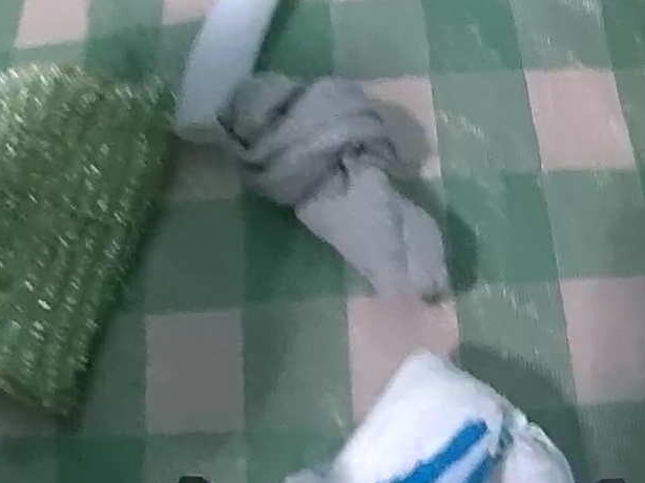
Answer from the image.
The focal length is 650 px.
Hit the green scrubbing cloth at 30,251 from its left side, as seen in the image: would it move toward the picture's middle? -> Yes
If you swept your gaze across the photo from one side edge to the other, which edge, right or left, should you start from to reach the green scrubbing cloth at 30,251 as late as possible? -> Right
